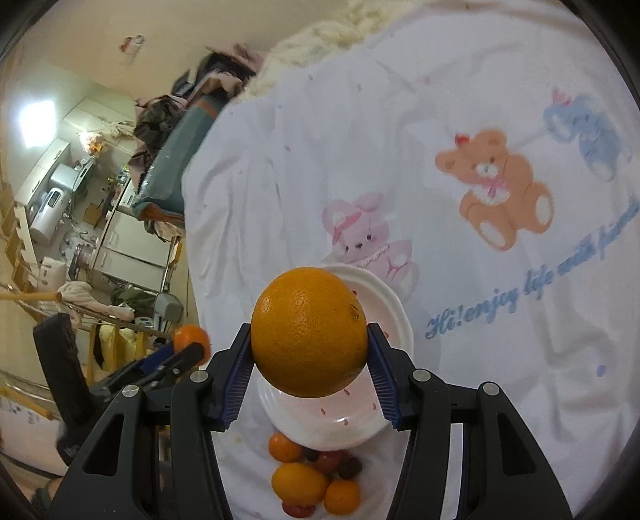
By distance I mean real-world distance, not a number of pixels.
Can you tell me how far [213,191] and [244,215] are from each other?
0.414 feet

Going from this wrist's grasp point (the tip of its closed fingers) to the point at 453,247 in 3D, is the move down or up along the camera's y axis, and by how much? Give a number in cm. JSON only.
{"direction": "up", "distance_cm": 5.3}

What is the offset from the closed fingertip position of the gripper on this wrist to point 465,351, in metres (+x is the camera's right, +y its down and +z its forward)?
(0.123, 0.031, 0.032)

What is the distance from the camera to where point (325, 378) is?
3.69 inches

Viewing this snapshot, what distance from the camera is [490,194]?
18.0 centimetres

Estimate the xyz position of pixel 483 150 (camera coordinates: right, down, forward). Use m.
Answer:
(0.180, -0.121, 0.191)

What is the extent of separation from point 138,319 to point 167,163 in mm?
2028

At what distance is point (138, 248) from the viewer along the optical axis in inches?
82.07

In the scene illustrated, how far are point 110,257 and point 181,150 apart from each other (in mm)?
2061

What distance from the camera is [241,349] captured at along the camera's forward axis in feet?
0.31

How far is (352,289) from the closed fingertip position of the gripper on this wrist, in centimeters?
13.7

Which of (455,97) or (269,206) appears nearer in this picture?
(455,97)

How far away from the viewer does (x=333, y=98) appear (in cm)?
38.3

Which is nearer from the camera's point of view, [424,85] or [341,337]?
[341,337]

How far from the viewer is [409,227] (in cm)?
23.4

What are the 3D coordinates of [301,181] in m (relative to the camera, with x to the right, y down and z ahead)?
(-0.014, -0.127, 0.354)

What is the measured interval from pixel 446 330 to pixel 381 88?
1.190ft

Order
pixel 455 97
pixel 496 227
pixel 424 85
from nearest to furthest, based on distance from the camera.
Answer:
pixel 496 227 → pixel 455 97 → pixel 424 85

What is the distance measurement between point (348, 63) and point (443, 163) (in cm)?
39.8

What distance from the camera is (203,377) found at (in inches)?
2.91

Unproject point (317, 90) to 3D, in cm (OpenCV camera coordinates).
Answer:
(1.4, -36.8, 42.2)

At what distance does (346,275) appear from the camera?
0.853ft

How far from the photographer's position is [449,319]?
0.18m

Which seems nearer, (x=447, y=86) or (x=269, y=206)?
(x=447, y=86)

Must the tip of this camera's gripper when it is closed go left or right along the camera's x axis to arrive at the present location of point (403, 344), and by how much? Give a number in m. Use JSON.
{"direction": "right", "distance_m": 0.080}

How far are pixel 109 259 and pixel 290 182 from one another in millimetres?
2380

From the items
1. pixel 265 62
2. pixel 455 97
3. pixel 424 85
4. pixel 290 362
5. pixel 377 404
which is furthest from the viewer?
pixel 265 62
